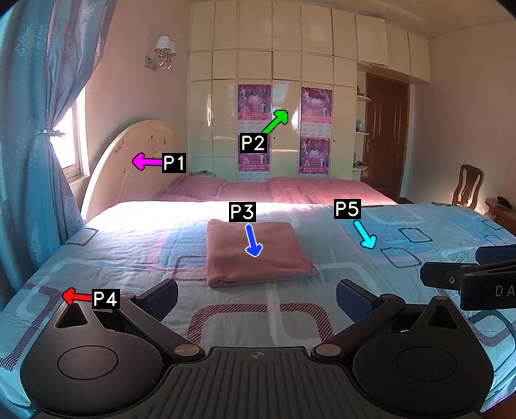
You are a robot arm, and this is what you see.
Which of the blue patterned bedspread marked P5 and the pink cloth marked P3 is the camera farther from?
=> the blue patterned bedspread
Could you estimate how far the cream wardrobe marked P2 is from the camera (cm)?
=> 271 centimetres
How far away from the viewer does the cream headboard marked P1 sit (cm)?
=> 138 centimetres
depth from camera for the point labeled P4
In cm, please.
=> 42 centimetres
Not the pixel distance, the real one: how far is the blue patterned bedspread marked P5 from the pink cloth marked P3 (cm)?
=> 38 centimetres
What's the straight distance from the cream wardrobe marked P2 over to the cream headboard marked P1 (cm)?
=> 197 centimetres
